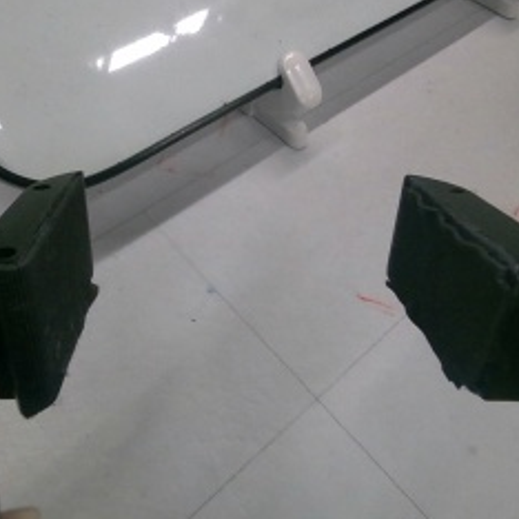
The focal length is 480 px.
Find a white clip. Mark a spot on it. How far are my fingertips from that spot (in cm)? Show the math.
Where the fingertips would meet: at (234, 232), depth ≈ 10.8 cm
White clip: at (280, 109), depth ≈ 19.6 cm
Forward = object depth − fingertip depth = 19.6 − 10.8 = 8.8 cm
Right of the fingertips ≈ 2.3 cm
Down from the fingertips ≈ -5.4 cm
Straight-line distance = √(forward² + right² + down²) = √(8.8² + 2.3² + (-5.4)²) = 10.6 cm
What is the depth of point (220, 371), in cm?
15.3
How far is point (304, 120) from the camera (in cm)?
21.7
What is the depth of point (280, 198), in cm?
19.2
